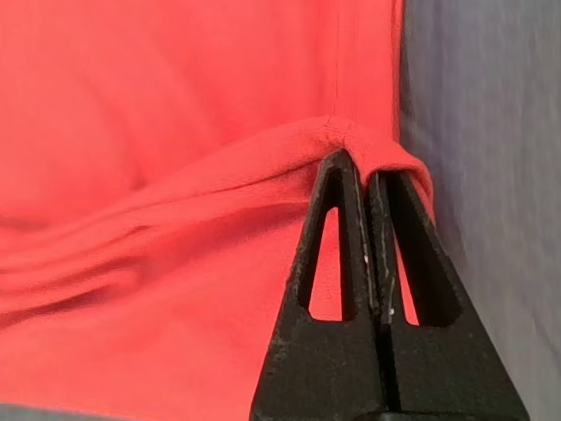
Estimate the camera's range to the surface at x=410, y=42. 0.191 m
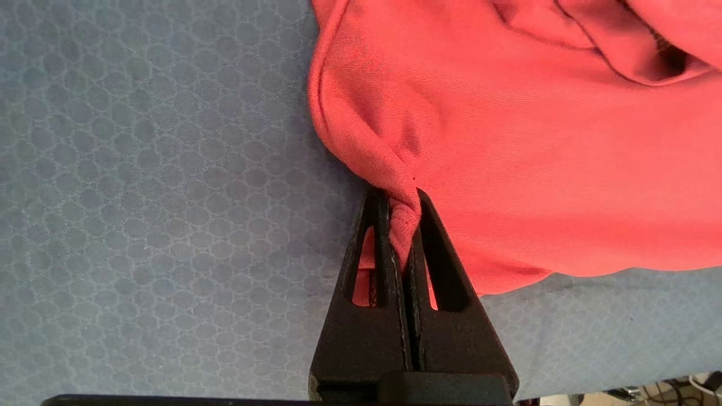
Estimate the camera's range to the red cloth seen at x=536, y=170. 0.153 m
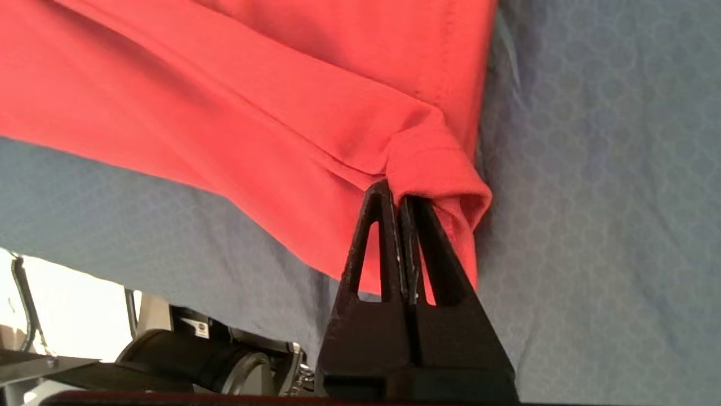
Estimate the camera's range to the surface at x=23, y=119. 0.186 m
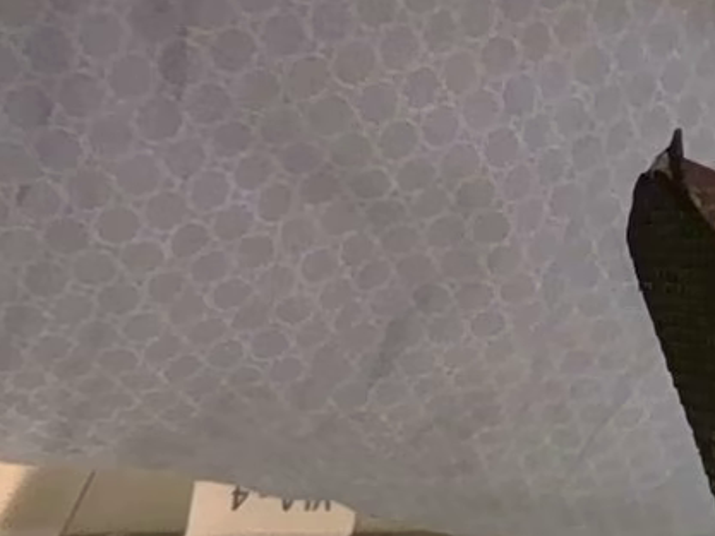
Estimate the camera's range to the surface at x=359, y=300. 0.205 m
